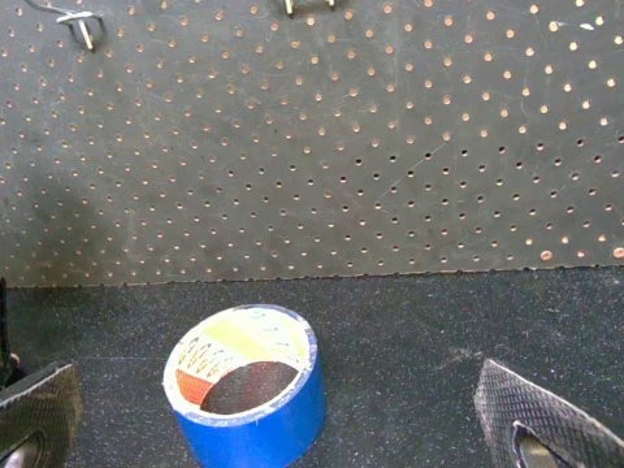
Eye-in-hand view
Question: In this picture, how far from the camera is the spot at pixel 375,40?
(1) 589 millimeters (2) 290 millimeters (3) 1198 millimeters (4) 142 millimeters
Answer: 2

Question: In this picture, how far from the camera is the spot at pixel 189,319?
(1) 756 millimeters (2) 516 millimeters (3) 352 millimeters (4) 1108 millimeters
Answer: 3

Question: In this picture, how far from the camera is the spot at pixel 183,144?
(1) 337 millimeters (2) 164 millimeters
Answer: 1

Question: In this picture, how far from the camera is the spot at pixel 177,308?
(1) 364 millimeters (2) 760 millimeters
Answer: 1

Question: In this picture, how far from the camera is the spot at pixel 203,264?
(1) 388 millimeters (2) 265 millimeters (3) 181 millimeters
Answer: 1

